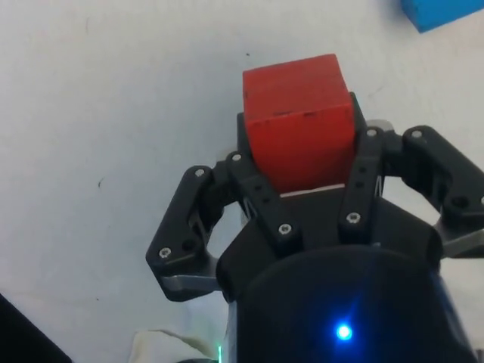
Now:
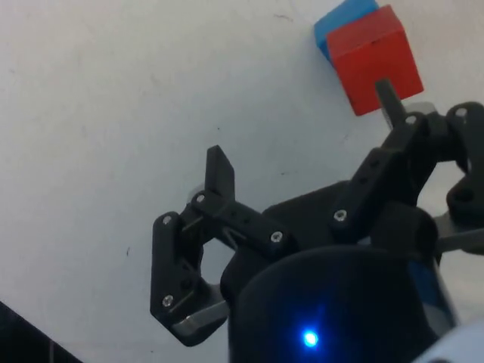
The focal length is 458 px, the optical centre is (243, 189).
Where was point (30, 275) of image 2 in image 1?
out of view
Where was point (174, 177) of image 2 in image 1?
[180, 103]
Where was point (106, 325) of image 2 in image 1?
[51, 263]
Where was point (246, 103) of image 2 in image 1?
[287, 30]
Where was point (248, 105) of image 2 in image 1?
[288, 33]
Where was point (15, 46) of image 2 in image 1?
out of view
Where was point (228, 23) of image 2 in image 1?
out of view
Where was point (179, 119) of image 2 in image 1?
[206, 35]
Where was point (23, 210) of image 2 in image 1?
out of view
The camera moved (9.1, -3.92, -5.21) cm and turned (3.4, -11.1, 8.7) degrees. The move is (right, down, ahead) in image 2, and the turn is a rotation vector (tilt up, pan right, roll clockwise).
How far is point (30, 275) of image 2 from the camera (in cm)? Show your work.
Same point in image 1: out of view, so can't triangulate
Depth by eye ~ 61.4 cm
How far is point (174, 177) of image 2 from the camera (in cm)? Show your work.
Same point in image 1: (180, 103)
Lens distortion: small
With the camera's turn undone = (180, 103) rotated by (-3.4, 11.1, -8.7) degrees = (259, 135)
Shift in x = 259 - 174 = 85 px
Pixels from centre = 259 - 243 = 16 px
Depth = (focal length * move right - pixels from centre * move ahead) / shift = (458 * 9.1 - 16 * (-5.21)) / 85 = (4167.8 - (-83.36)) / 85 = 4251.16 / 85 = 50.0 cm
